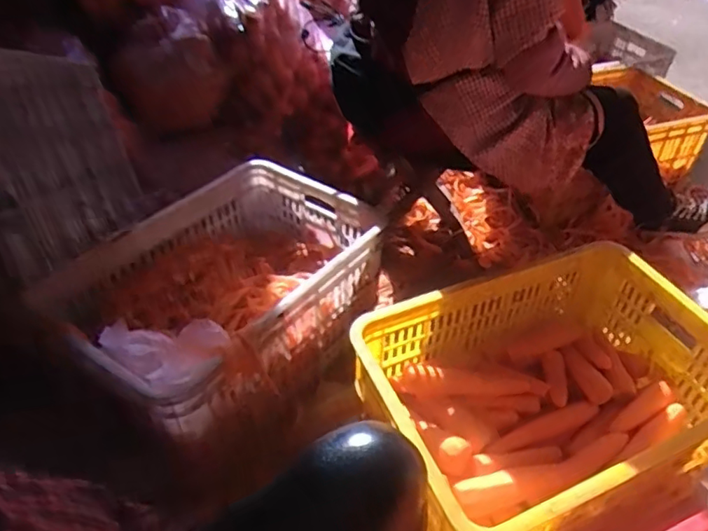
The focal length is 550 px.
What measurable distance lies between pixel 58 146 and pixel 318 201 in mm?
458

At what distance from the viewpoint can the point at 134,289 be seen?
1.02 metres

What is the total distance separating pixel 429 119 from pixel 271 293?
1.472 feet

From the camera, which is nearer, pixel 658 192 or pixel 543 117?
pixel 543 117

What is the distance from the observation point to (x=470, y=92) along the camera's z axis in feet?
3.27

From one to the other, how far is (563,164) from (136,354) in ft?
2.91

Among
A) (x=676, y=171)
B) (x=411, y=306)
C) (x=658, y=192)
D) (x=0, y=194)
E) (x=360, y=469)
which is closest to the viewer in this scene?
(x=360, y=469)

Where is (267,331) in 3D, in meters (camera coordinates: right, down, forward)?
(-0.133, 0.103, 0.870)

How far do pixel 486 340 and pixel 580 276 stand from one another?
0.683 ft

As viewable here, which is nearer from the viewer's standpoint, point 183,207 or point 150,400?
point 150,400

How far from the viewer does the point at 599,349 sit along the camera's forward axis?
93.9cm

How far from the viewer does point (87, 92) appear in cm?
100.2

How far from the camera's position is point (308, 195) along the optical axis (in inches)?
44.44

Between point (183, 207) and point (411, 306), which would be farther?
point (183, 207)

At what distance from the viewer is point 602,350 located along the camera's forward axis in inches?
36.78

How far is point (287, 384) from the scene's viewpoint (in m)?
1.02

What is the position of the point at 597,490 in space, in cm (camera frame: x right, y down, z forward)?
(28.0, 25.9, 61.9)

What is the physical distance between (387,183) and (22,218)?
0.97 m

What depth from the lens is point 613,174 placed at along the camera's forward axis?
1.31 metres

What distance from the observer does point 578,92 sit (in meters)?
1.10

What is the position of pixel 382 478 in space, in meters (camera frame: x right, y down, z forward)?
(0.026, 0.193, 0.499)

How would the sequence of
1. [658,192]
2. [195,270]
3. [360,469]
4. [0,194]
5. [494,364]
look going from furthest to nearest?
[658,192]
[195,270]
[494,364]
[0,194]
[360,469]

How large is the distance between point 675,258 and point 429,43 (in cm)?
85.8
